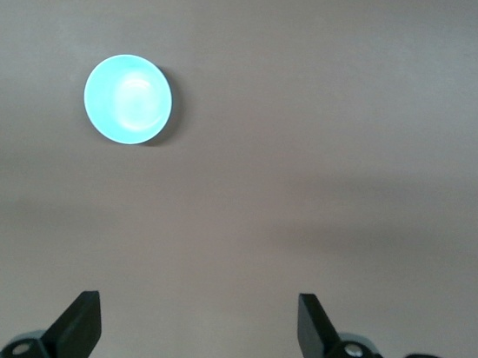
need width of the blue bowl
I need it in centimeters. -> 11.8
